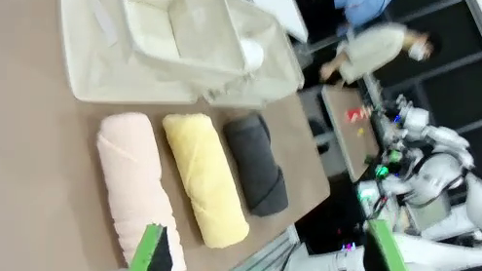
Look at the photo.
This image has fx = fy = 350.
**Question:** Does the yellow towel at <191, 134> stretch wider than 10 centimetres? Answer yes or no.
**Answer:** no

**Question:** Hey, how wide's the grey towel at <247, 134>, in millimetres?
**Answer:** 75 millimetres

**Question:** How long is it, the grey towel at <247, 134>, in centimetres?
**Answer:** 19.9 centimetres

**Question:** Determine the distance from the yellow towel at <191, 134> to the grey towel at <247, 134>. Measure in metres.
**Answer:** 0.176 metres

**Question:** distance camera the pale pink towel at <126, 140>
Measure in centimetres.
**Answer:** 41.6 centimetres

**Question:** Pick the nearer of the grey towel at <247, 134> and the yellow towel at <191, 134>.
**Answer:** the yellow towel

